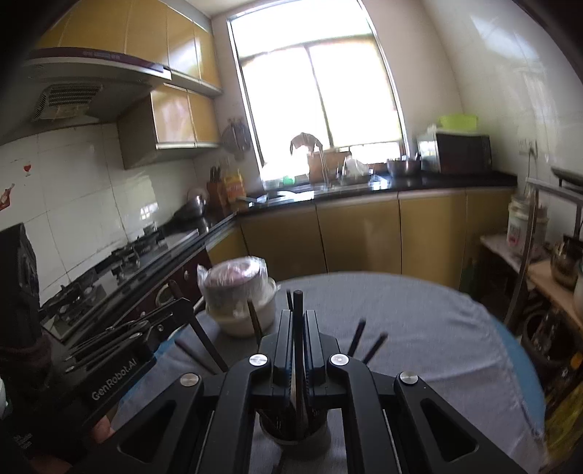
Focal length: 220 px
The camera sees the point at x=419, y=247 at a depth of 108 centimeters.
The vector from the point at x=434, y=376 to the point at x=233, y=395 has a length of 38 centimeters.
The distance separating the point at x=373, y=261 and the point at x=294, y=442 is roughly 109 centimeters.
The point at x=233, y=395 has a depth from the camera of 6 centimeters.
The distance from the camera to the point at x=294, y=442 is 18 centimeters.
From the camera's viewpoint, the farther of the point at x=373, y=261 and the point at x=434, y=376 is the point at x=373, y=261.
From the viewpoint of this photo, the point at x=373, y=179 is 129 centimeters away.
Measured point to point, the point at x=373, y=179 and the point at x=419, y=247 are 51 centimeters apart.
